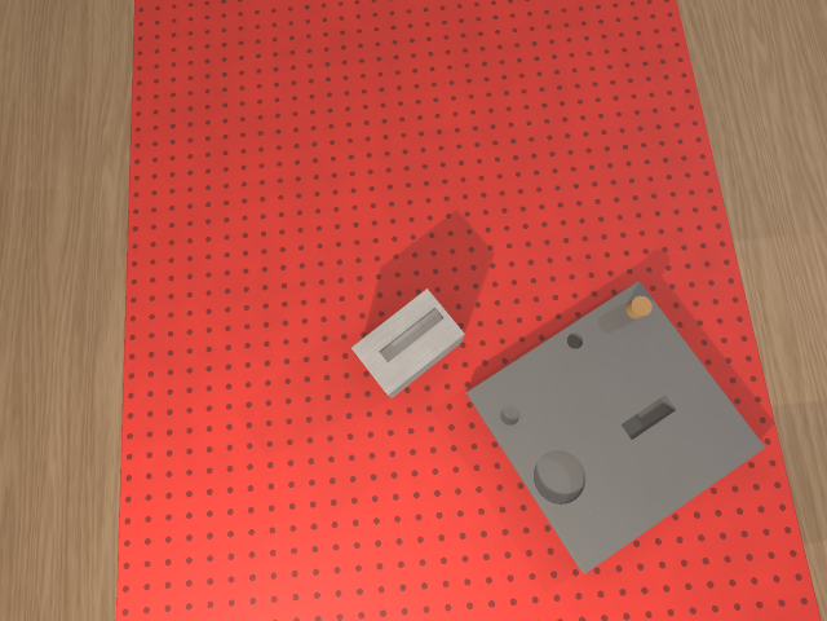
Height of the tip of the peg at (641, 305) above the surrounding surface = 1.5 cm
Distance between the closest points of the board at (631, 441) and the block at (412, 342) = 4.1 cm
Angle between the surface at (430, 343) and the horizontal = 0 degrees
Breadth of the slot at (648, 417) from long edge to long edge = 1.7 cm
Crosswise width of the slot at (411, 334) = 1.3 cm
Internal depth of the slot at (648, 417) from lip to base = 1.5 cm
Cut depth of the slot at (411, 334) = 0.9 cm
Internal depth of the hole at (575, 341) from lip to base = 1.2 cm
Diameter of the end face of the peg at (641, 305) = 1.9 cm
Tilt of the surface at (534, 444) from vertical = 90 degrees
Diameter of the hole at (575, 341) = 1.6 cm
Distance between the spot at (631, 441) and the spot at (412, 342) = 22.3 cm
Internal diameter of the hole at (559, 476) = 4.8 cm
